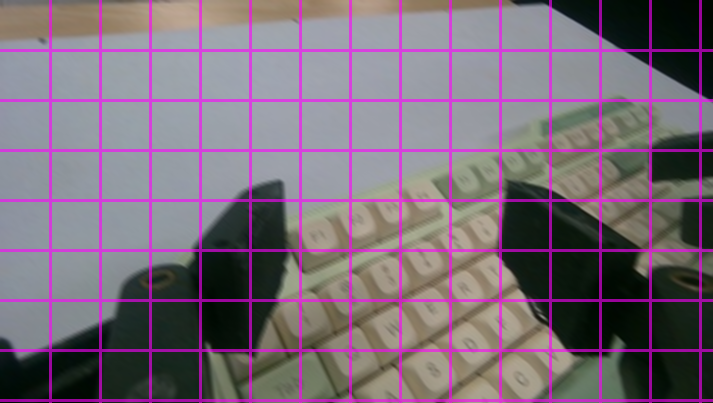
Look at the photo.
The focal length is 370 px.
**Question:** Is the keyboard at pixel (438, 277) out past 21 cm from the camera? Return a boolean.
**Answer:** False

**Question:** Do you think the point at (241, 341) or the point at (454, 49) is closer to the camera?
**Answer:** point at (241, 341)

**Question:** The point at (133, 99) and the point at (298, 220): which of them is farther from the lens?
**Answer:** point at (133, 99)

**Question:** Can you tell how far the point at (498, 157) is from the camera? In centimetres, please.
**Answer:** 20.5

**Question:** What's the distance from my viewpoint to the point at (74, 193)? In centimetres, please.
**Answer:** 18.4

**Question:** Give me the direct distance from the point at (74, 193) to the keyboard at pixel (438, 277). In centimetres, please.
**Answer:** 18.4

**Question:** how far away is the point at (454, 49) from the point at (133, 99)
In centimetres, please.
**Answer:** 29.7

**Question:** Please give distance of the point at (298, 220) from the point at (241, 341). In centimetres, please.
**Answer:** 9.0

